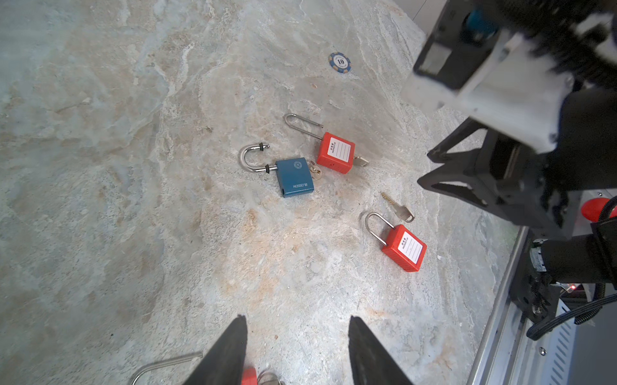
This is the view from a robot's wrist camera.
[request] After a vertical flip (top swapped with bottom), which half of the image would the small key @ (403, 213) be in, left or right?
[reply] Right.
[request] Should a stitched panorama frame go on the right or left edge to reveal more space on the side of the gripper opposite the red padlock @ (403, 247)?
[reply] Left.
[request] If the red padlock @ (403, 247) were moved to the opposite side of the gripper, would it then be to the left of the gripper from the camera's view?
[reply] Yes.
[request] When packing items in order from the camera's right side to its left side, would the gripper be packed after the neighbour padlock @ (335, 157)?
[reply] Yes.
